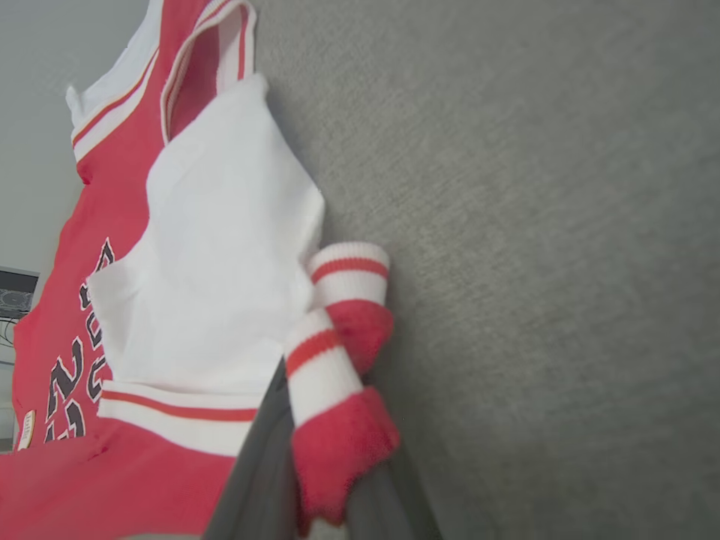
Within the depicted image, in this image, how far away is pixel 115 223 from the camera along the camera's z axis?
0.634 ft

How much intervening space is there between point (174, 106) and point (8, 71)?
626 millimetres

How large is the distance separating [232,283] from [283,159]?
0.126 ft

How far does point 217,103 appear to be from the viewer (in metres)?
0.11

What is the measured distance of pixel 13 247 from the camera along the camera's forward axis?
792 millimetres

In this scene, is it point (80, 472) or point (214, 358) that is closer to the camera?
point (214, 358)

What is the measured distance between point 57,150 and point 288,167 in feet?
2.58

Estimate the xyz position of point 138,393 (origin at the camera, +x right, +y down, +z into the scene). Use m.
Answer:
(-0.084, 0.047, 0.130)

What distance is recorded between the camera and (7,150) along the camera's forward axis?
592mm

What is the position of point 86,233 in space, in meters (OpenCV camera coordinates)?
(-0.182, -0.024, 0.224)

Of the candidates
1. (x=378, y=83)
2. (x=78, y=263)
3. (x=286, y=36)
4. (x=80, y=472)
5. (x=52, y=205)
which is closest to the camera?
(x=378, y=83)

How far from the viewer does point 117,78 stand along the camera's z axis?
21.4cm

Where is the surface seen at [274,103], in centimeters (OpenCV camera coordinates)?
(-2.8, -5.5, 11.8)

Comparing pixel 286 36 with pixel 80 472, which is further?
pixel 80 472

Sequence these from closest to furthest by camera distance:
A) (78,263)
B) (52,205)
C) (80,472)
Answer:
1. (80,472)
2. (78,263)
3. (52,205)

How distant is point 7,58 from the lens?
0.47 metres

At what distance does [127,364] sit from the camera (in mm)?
142

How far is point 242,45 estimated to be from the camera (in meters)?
0.13

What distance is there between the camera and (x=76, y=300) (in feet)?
0.72

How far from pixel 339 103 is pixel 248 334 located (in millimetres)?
70

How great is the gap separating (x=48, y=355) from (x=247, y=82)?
267mm

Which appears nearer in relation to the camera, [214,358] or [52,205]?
[214,358]

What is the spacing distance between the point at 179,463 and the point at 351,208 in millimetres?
99
